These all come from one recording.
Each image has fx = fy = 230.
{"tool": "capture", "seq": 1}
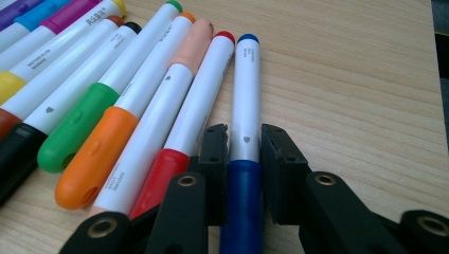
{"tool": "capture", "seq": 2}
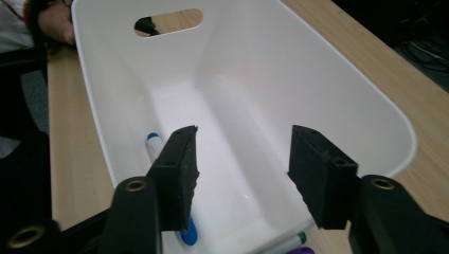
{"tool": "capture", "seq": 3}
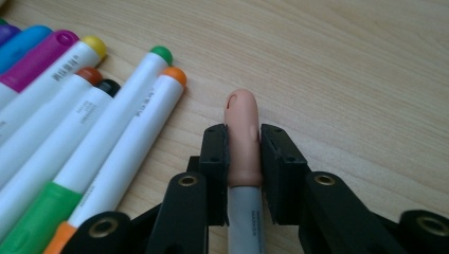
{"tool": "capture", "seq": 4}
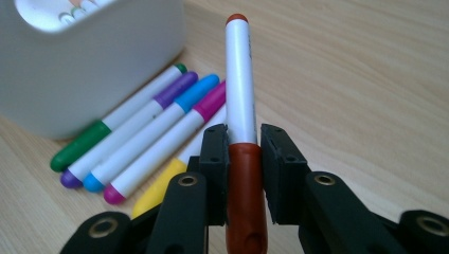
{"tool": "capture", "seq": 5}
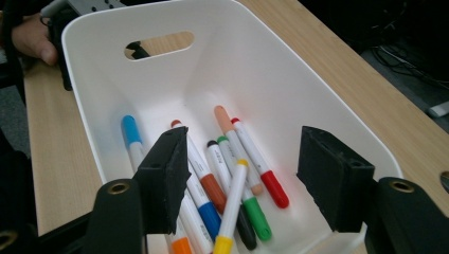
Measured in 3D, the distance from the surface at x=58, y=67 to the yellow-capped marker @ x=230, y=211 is 13.2 inches.
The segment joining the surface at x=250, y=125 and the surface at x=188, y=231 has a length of 6.0 inches.
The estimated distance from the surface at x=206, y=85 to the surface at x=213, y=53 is 2.0 inches.
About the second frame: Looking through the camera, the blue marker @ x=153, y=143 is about 10.6 inches away.
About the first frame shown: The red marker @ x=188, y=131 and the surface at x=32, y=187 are 3.0 inches apart.
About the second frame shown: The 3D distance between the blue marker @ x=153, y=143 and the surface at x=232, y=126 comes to 4.0 inches.
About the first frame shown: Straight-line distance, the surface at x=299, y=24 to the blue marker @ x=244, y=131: 4.7 inches.
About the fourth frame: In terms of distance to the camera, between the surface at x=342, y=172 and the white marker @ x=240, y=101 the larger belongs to the surface at x=342, y=172.
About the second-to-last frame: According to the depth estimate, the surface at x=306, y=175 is 2.9 inches from the camera.
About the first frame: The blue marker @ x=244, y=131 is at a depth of 3.8 inches.
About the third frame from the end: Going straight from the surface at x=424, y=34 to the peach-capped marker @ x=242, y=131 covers 6.0 inches.
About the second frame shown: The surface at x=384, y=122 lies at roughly 6.3 inches from the camera.
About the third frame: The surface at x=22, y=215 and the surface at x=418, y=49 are 9.2 inches apart.
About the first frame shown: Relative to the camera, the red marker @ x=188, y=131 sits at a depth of 4.1 inches.
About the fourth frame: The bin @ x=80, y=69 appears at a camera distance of 5.8 inches.
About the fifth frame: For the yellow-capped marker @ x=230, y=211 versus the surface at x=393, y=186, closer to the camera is the surface at x=393, y=186.
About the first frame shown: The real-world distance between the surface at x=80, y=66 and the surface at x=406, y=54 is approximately 8.2 inches.
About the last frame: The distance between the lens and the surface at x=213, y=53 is 11.8 inches.
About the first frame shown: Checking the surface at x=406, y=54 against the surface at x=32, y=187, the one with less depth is the surface at x=32, y=187.
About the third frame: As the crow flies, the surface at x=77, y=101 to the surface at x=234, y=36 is 4.0 inches.
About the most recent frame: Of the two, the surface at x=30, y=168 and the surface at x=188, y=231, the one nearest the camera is the surface at x=188, y=231.
